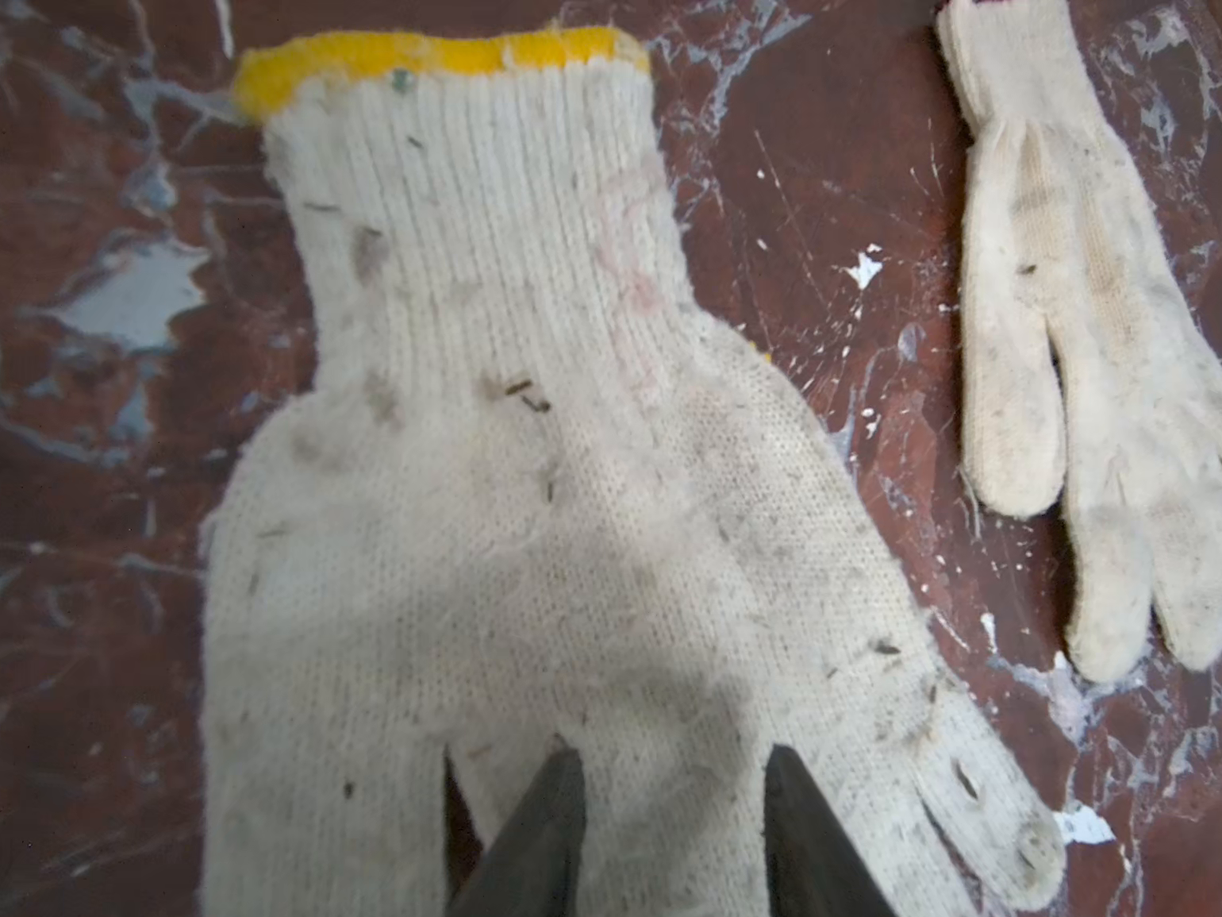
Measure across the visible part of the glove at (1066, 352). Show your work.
Actual size ≈ 17.5 cm
Endpoints: (973, 145), (1208, 664)
Size in pixels = √((1208 − 973)² + (664 − 145)²) = 570 px
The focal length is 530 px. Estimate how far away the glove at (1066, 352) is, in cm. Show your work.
Depth = focal length × actual size / size in pixels = 530 × 17.5 / 570 = 16.3 cm
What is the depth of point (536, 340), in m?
0.101
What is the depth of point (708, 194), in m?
0.133
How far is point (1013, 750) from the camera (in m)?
0.144
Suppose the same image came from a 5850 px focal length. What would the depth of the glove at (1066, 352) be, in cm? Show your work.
Depth = focal length × actual size / size in pixels = 5850 × 17.5 / 570 = 179.6 cm
